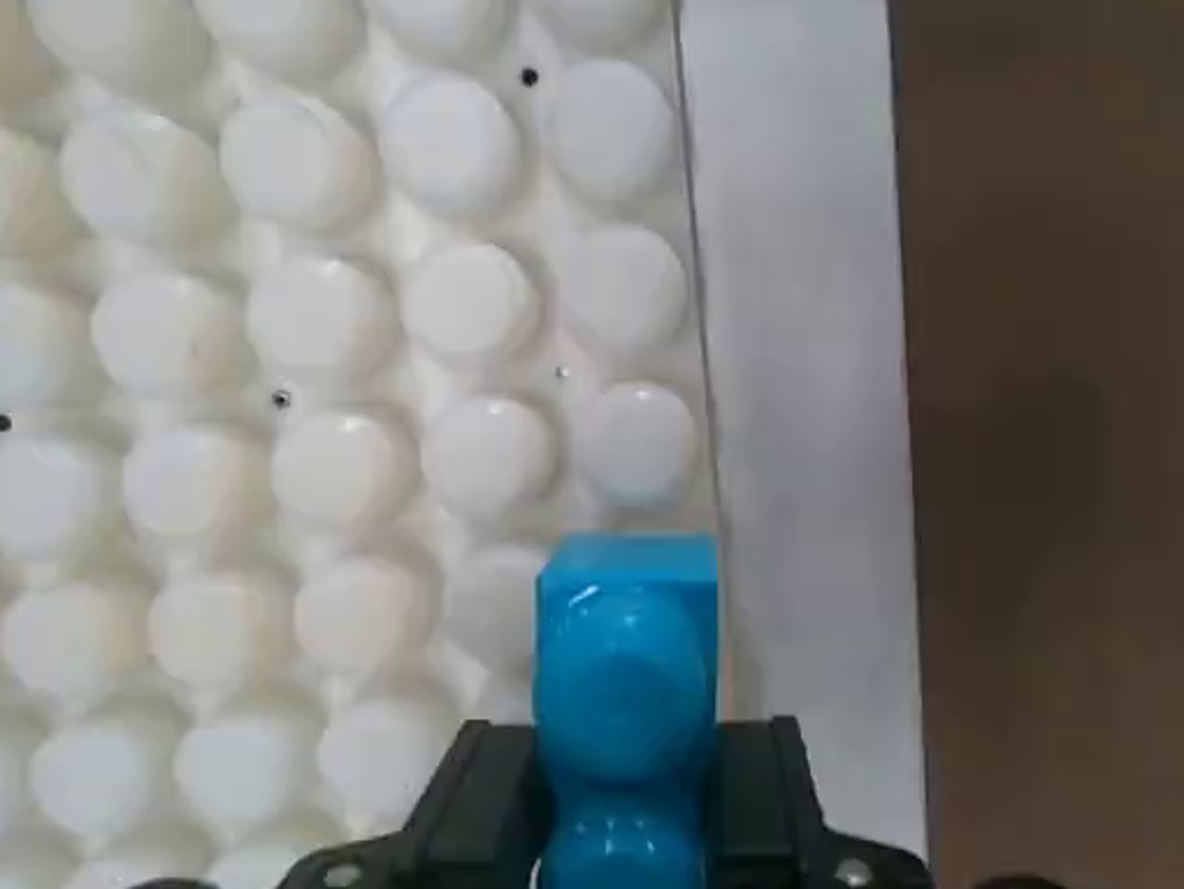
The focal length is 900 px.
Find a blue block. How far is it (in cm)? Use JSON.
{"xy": [625, 602], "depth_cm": 12.5}
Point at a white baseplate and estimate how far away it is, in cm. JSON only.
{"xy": [316, 258], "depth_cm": 17.9}
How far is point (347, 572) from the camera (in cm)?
18.8
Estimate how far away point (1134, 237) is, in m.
0.209
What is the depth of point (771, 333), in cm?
20.4
